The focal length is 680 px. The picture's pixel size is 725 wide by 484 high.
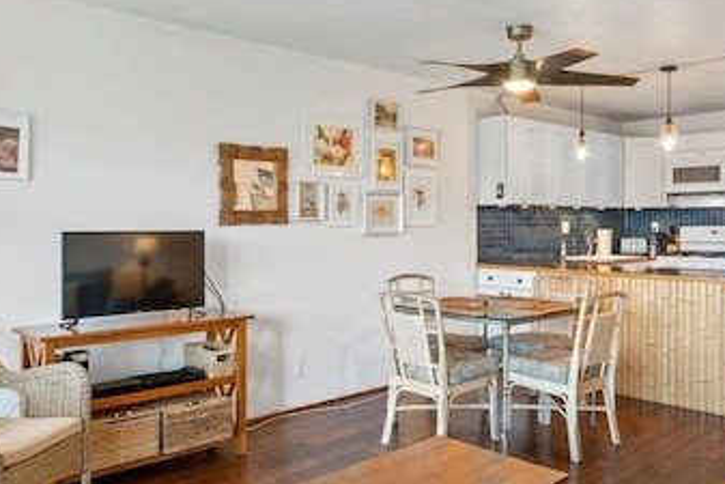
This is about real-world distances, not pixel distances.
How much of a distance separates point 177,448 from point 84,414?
601 mm

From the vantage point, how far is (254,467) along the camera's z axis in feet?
11.8

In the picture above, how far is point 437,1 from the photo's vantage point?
133 inches

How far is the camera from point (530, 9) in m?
3.44

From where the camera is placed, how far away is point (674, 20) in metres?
3.56

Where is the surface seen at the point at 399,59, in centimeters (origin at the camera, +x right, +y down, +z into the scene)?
(26, -125, 462)

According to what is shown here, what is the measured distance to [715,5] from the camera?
10.8 ft

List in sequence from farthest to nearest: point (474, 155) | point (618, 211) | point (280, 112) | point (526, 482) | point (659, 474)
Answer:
point (618, 211)
point (474, 155)
point (280, 112)
point (659, 474)
point (526, 482)

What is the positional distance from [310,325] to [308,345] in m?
0.13

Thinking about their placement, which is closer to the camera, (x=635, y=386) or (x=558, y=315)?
(x=558, y=315)

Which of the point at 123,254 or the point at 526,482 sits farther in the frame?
the point at 123,254

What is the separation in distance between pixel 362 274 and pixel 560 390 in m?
1.76

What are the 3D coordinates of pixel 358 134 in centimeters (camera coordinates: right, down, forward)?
(-2, -77, 488)

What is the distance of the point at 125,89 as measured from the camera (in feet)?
12.6

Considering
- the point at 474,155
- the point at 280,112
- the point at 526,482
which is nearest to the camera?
the point at 526,482

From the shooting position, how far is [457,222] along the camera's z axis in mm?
5588

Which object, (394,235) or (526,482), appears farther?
(394,235)

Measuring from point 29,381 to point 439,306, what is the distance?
6.59 feet

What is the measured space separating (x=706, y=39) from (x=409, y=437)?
2975 mm

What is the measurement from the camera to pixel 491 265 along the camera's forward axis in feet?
18.5

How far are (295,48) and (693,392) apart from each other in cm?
354

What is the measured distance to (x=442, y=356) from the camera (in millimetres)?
3602

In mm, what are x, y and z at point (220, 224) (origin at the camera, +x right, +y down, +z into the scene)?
(-852, -105, 4218)
